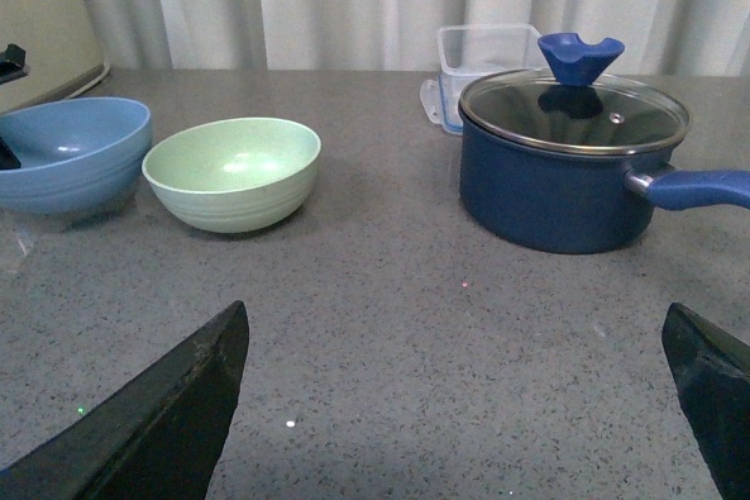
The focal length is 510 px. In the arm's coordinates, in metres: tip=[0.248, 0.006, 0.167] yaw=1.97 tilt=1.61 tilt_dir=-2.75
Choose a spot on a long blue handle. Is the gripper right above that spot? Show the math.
Long blue handle: pixel (678, 190)
Spot straight below the gripper: below the picture
Offset right in the picture ≈ 0.154 m
Offset up in the picture ≈ 0.190 m
Picture right, in the arm's axes = (cos(yaw), sin(yaw)) = (cos(1.97), sin(1.97)) = (-0.389, 0.921)
Picture up, in the arm's axes = (-sin(yaw), cos(yaw)) = (-0.921, -0.389)
Move = offset right · picture right + offset up · picture up = 0.154 · (-0.389, 0.921) + 0.190 · (-0.921, -0.389) = (-0.235, 0.068) m
New position = tip + move = (0.248, 0.006) + (-0.235, 0.068) = (0.013, 0.074) m
Length of the move = √((-0.235)² + 0.068²) = 0.245 m
Lined up (within 0.02 m)? 0.245 ≥ 0.02, so no
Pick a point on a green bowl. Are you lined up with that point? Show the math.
Green bowl: pixel (237, 174)
Spot straight below the gripper: below the picture
Offset right in the picture ≈ -0.160 m
Offset up in the picture ≈ 0.328 m
Picture right, in the arm's axes = (cos(yaw), sin(yaw)) = (cos(1.97), sin(1.97)) = (-0.389, 0.921)
Picture up, in the arm's axes = (-sin(yaw), cos(yaw)) = (-0.921, -0.389)
Move = offset right · picture right + offset up · picture up = -0.160 · (-0.389, 0.921) + 0.328 · (-0.921, -0.389) = (-0.240, -0.275) m
New position = tip + move = (0.248, 0.006) + (-0.240, -0.275) = (0.008, -0.269) m
Length of the move = √((-0.240)² + (-0.275)²) = 0.365 m
Lined up (within 0.02 m)? 0.365 ≥ 0.02, so no
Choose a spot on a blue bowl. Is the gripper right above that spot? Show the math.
Blue bowl: pixel (68, 163)
Spot straight below the gripper: below the picture
Offset right in the picture ≈ -0.238 m
Offset up in the picture ≈ 0.234 m
Picture right, in the arm's axes = (cos(yaw), sin(yaw)) = (cos(1.97), sin(1.97)) = (-0.389, 0.921)
Picture up, in the arm's axes = (-sin(yaw), cos(yaw)) = (-0.921, -0.389)
Move = offset right · picture right + offset up · picture up = -0.238 · (-0.389, 0.921) + 0.234 · (-0.921, -0.389) = (-0.123, -0.310) m
New position = tip + move = (0.248, 0.006) + (-0.123, -0.310) = (0.125, -0.304) m
Length of the move = √((-0.123)² + (-0.310)²) = 0.334 m
Lined up (within 0.02 m)? 0.334 ≥ 0.02, so no
